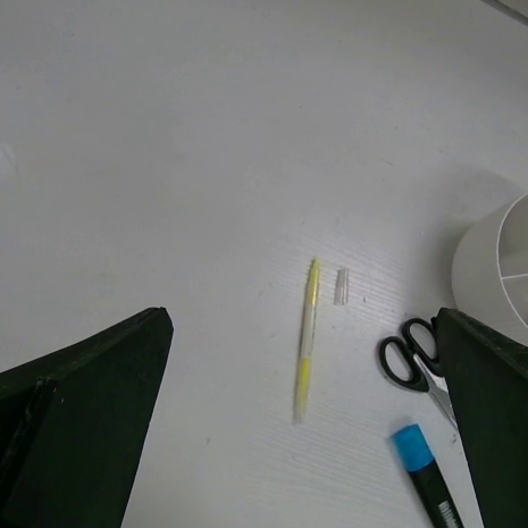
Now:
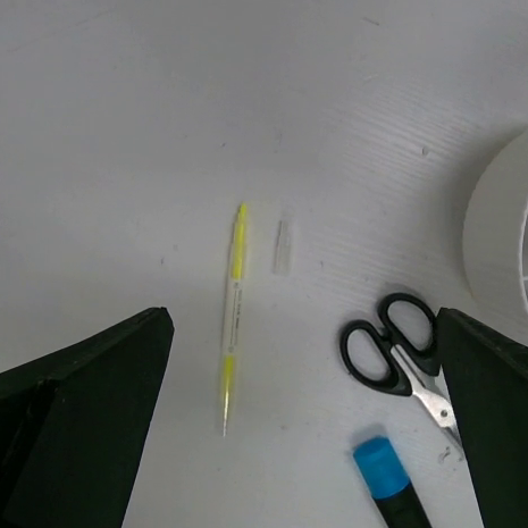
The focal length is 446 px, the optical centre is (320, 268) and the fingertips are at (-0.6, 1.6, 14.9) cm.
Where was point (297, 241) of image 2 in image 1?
[349, 283]
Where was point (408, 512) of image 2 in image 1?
[436, 482]
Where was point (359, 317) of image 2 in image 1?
[391, 334]
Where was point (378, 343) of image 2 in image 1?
[405, 352]
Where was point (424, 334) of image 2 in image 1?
[432, 348]
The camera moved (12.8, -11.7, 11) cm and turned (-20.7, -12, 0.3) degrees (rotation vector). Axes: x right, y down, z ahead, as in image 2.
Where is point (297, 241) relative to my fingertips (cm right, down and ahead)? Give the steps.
Match in image 1: (349, 283)
Lens distortion: small
Corrected for the turn = (349, 283) rotated by (20.7, 12, -0.3) degrees = (451, 113)
Shift in x = 451 - 297 = 154 px
Pixels from centre = 451 - 320 = 131 px
Depth = (focal length * move right - pixels from centre * move ahead) / shift = (446 * 12.8 - 131 * 11) / 154 = (5708.8 - 1441) / 154 = 4267.8 / 154 = 27.7 cm
Right of the camera = (x - centre x) * depth / focal length = (297 - 320) * 27.7 / 446 = -1.4 cm
Down from the camera = (y - centre y) * depth / focal length = (241 - 268) * 27.7 / 446 = -1.7 cm
Offset = (right, down, depth) - fingertips = (-1.4, -1.7, 27.7) - (-0.6, 1.6, 14.9) = (-0.8, -3.3, 12.8) cm
Between the fingers? no
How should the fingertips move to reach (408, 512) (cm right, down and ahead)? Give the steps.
Match in image 1: (436, 482)
Lens distortion: small
Corrected for the turn = (436, 482) rotated by (20.7, 12, -0.3) degrees = (527, 314)
Shift in y = 314 - 512 = -198 px
Pixels from centre = 314 - 268 = 46 px
Depth = (focal length * move down - pixels from centre * move ahead) / shift = (446 * (-11.7) - 46 * 11) / (-198) = (-5218.2 - 506) / (-198) = -5724.2 / (-198) = 28.9 cm
Right of the camera ≈ 5.8 cm
Down from the camera ≈ 16.0 cm
Offset = (right, down, depth) - fingertips = (5.8, 16.0, 28.9) - (-0.6, 1.6, 14.9) = (6.4, 14.4, 14.0) cm
Between the fingers? no
